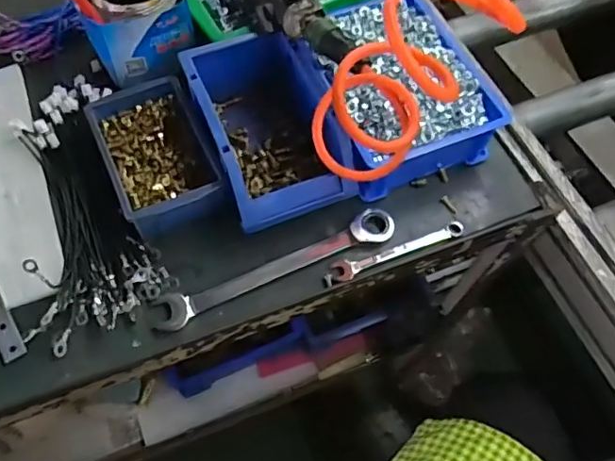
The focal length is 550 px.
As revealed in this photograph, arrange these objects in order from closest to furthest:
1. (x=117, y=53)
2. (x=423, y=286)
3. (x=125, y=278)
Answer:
(x=125, y=278) → (x=117, y=53) → (x=423, y=286)

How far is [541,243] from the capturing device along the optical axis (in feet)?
1.908

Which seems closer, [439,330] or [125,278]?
[125,278]

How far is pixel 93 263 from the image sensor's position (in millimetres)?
482

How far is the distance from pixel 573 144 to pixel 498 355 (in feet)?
1.803

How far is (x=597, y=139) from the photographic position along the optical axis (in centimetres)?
88.2

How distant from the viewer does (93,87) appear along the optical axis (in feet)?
1.846

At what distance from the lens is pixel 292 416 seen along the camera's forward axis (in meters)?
1.209

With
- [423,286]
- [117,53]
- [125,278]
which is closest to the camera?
[125,278]

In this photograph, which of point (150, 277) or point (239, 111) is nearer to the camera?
point (150, 277)

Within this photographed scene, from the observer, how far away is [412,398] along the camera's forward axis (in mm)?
1142

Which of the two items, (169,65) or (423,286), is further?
(423,286)

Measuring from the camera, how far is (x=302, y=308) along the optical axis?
0.488 meters

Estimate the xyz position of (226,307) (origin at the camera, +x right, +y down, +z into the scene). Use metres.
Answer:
(-0.071, 0.068, 0.481)

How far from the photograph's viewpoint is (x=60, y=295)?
46.4 centimetres

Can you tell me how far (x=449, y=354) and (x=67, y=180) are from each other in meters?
0.816

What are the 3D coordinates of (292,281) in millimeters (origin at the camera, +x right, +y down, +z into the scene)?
(-14, 46, 497)

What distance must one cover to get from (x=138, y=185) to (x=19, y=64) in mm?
228

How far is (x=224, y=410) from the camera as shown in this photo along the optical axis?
843mm

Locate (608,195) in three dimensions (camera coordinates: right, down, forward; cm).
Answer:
(44.6, -5.2, 84.7)

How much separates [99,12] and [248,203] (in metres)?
0.233

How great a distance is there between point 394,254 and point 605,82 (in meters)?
0.368

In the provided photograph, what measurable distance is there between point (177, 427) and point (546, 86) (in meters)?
0.821
